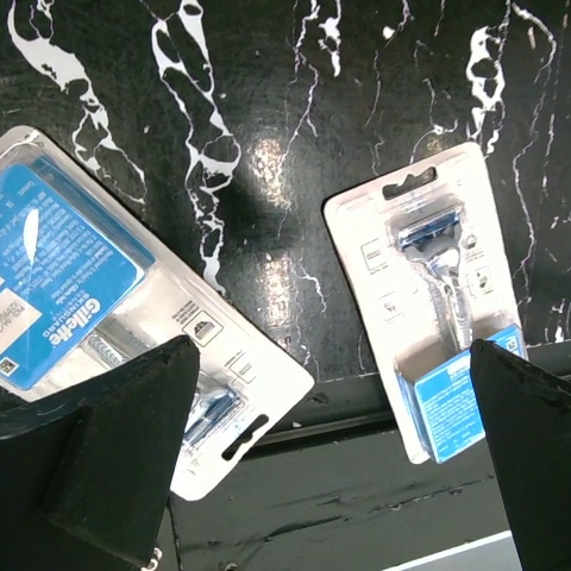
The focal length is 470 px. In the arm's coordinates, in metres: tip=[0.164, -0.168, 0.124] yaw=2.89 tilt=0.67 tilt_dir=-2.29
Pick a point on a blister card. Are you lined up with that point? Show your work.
Blister card: pixel (73, 290)
Going straight down, the gripper lands at: (267, 269)
Offset right in the image ≈ -0.092 m
Offset up in the image ≈ 0.001 m
Image right, in the arm's axes = (cos(yaw), sin(yaw)) = (cos(2.89), sin(2.89)) = (-0.969, 0.249)
Image up, in the arm's axes = (-sin(yaw), cos(yaw)) = (-0.249, -0.969)
Move = offset right × image right + offset up × image up = -0.092 × (-0.969, 0.249) + 0.001 × (-0.249, -0.969) = (0.089, -0.024) m
Goal = tip + move = (0.164, -0.168) + (0.089, -0.024) = (0.253, -0.192) m
Distance to move = √(0.089² + (-0.024)²) = 0.092 m
Lined up (within 0.02 m)? 0.092 ≥ 0.02, so no
